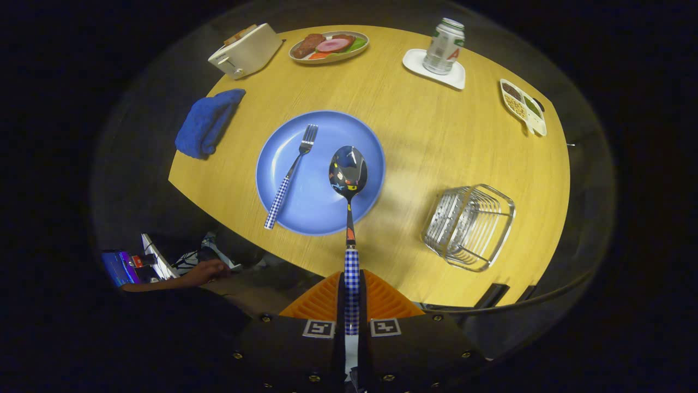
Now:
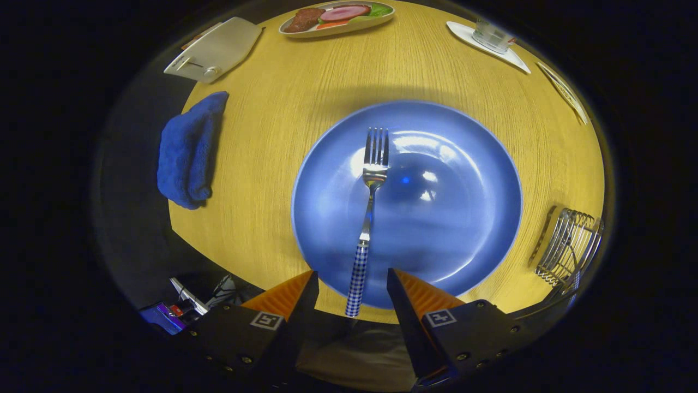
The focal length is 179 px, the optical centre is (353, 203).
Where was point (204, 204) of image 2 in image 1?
[206, 157]
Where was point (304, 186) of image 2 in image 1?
[268, 148]
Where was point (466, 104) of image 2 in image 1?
[372, 114]
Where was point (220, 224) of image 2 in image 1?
[212, 172]
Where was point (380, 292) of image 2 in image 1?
[289, 218]
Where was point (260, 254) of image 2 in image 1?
[231, 192]
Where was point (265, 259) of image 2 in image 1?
[232, 196]
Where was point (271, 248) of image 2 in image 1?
[239, 187]
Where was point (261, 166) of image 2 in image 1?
[251, 138]
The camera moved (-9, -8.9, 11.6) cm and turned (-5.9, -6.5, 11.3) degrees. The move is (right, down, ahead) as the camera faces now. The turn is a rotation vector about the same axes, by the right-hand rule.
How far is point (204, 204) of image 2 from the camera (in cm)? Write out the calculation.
Same point in image 1: (206, 157)
Lens distortion: too large to triangulate
Estimated depth: about 21.7 cm
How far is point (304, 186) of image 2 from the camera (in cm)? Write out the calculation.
Same point in image 1: (268, 148)
Lens distortion: too large to triangulate
Estimated depth: about 14.7 cm
